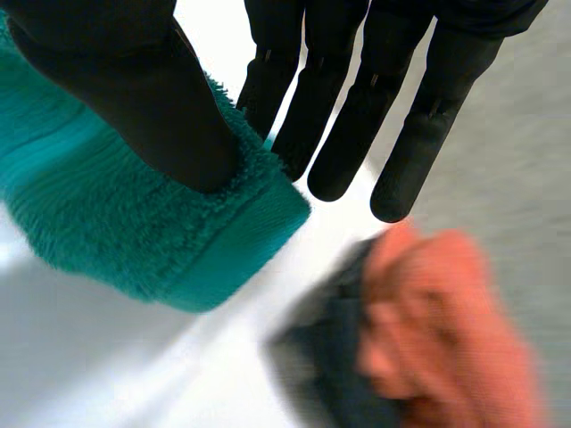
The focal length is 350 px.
1. Estimate the camera's range to the orange cloth at pixel x=446, y=312. (Use NOT_FOUND if it's out of view.)
About 22 centimeters.
